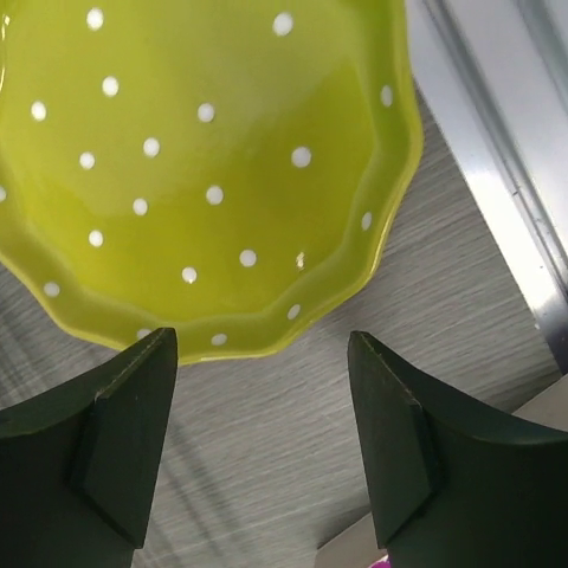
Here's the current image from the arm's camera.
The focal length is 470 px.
(1) Before grasping the plate at x=189, y=166, should you move the gripper right? (Y/N)
Solution: N
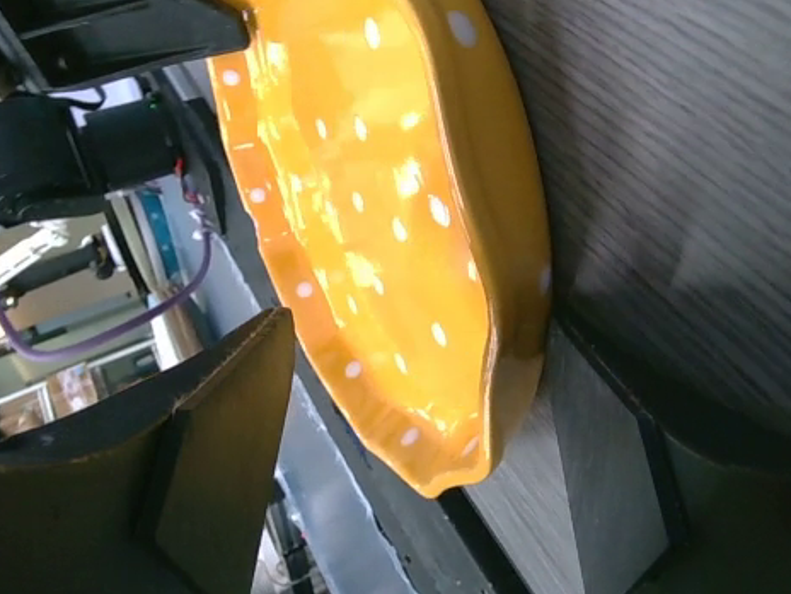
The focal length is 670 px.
(2) Before grasping the orange plate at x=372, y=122, should you move the gripper right? (Y/N)
Solution: N
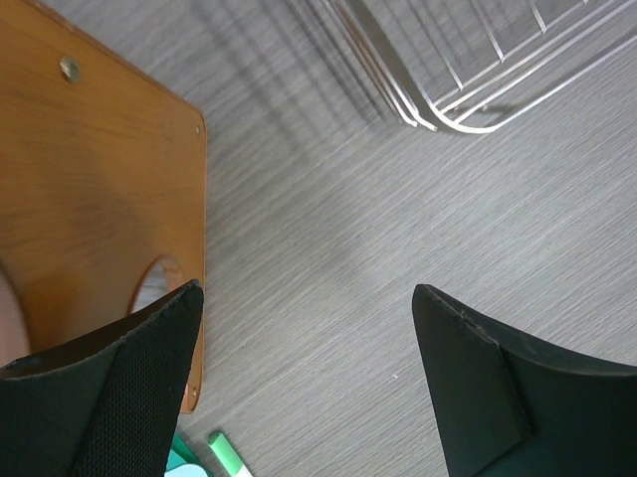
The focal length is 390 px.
(3) Before grasping the green marker, should you move the gripper right? (Y/N)
Solution: N
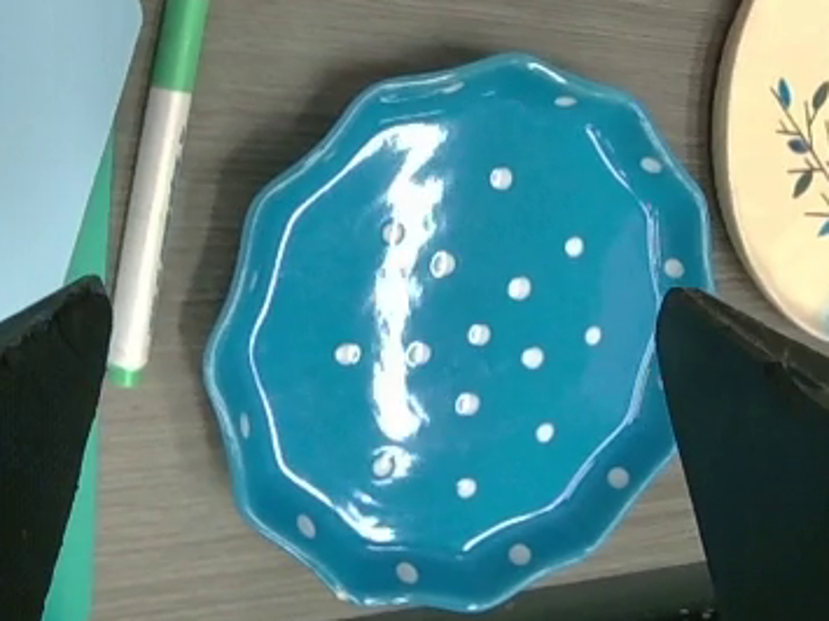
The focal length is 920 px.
(4) Before grasping the plate at x=433, y=363, should you move the gripper right? (Y/N)
Solution: Y
